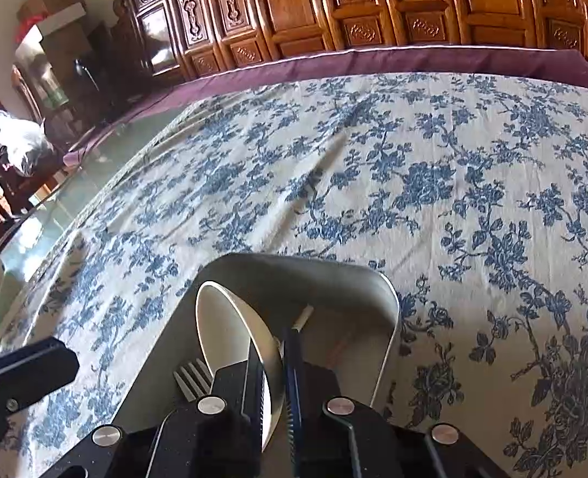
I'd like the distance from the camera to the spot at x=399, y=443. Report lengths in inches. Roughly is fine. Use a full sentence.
From the viewpoint of this photo, the spot at x=399, y=443 is 3 in away.
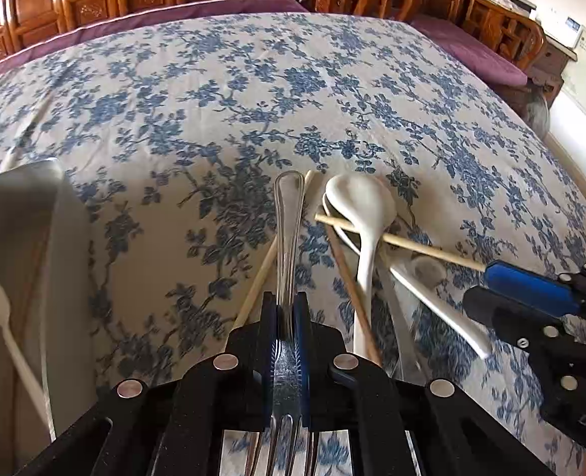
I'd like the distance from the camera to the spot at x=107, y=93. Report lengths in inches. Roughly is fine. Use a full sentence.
From the viewpoint of this photo, the spot at x=107, y=93 is 11 in away.
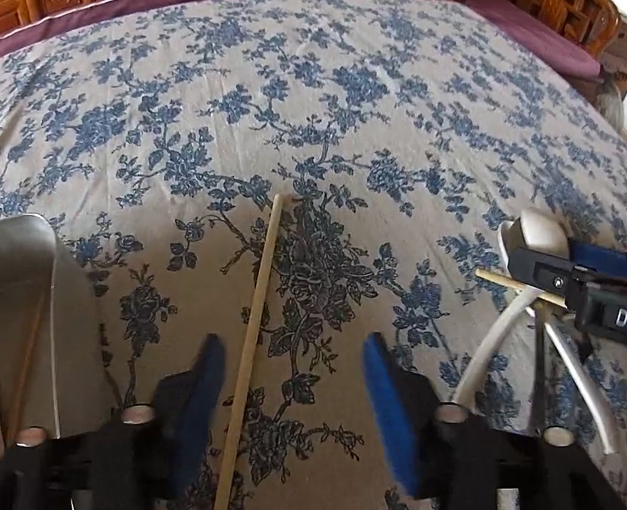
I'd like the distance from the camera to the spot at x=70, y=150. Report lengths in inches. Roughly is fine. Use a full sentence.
From the viewpoint of this photo, the spot at x=70, y=150 is 9 in away.
